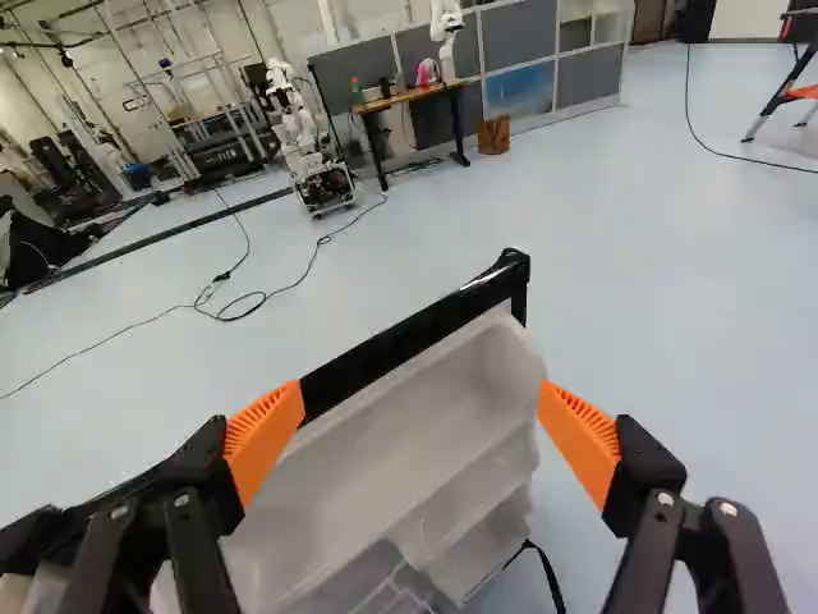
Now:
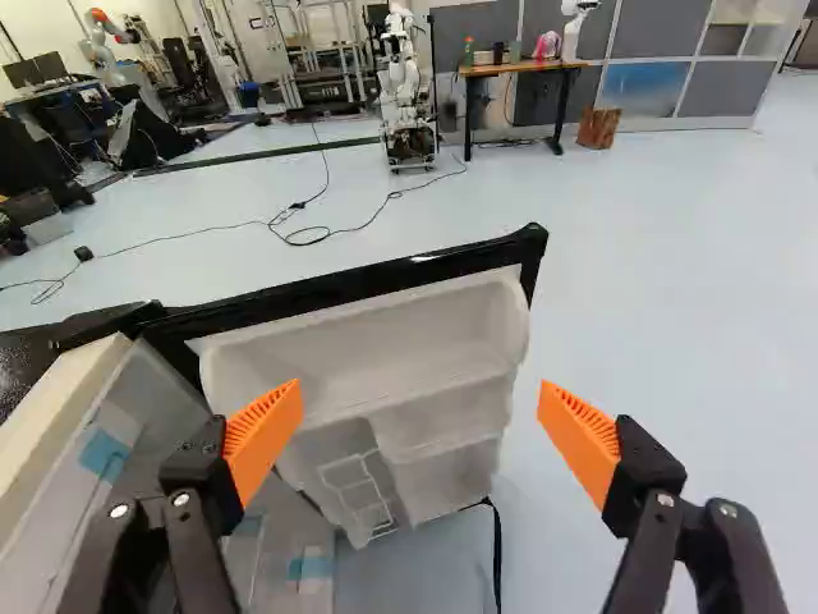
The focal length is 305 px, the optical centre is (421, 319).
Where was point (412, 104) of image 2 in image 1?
[316, 150]
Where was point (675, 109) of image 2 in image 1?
[552, 103]
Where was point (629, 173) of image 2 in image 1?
[534, 167]
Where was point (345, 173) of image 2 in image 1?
[265, 231]
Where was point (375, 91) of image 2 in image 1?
[274, 145]
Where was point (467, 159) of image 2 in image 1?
[384, 189]
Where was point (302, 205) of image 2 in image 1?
[226, 275]
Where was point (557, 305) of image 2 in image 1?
hidden
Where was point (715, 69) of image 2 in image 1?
[576, 62]
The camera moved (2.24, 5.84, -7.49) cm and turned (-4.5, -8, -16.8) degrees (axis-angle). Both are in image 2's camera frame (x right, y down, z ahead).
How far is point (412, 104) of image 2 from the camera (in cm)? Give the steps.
Same point in image 1: (316, 150)
Lens distortion: small
With the camera's turn undone = (316, 150) rotated by (4.5, 8, 16.8) degrees = (414, 105)
Shift in x = 414 − 412 = 2 px, too small to triangulate
Estimated depth ≈ 257.9 cm
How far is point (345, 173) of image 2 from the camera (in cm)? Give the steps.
Same point in image 1: (265, 231)
Lens distortion: small
With the camera's turn undone = (265, 231) rotated by (4.5, 8, 16.8) degrees = (345, 175)
Shift in y = 175 − 173 = 2 px, too small to triangulate
Estimated depth ≈ 301.1 cm
